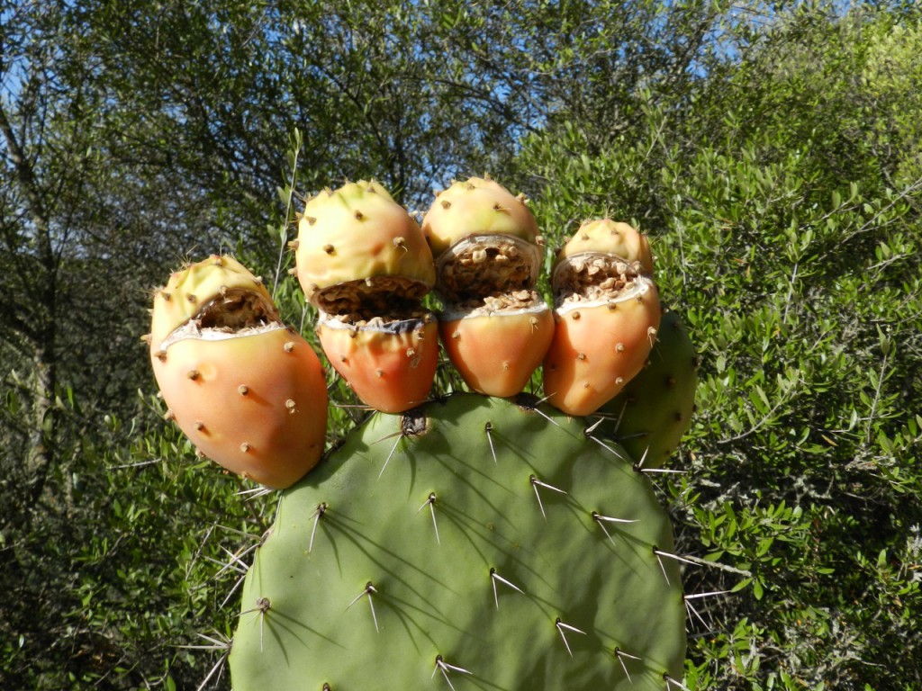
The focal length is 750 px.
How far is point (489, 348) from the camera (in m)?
0.292
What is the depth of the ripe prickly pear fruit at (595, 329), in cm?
30.5
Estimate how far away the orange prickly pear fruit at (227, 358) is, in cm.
26.0
